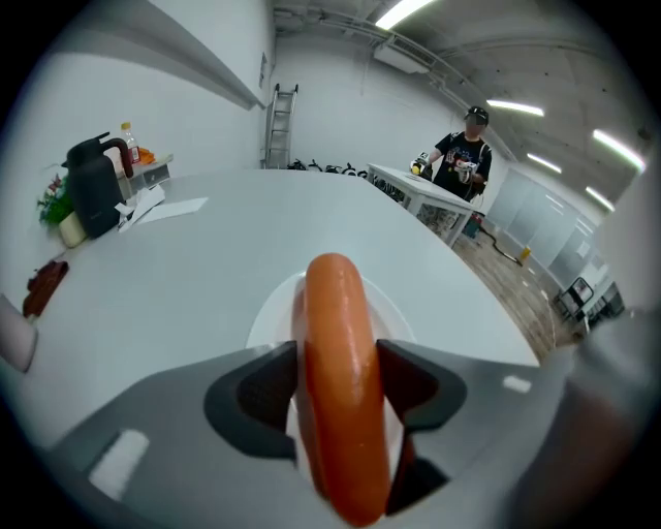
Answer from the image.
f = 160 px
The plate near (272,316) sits 0.111 m from the camera.
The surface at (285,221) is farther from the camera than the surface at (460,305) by 0.079 m.
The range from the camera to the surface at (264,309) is 0.116 m.
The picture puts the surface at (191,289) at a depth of 0.123 m.
